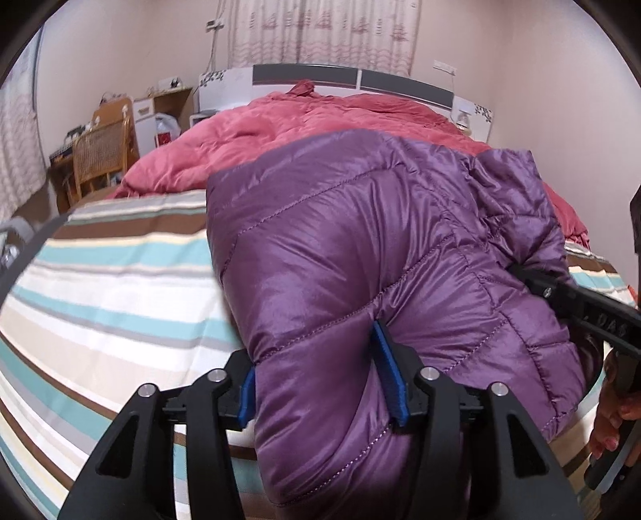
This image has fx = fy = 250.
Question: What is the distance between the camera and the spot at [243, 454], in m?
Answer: 0.112

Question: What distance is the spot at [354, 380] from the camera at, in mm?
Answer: 90

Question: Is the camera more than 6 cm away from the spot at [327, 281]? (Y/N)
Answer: Y

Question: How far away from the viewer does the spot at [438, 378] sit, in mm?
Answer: 69

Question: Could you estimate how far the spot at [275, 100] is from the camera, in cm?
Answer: 121.4

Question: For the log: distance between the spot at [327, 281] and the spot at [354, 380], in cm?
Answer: 4.5

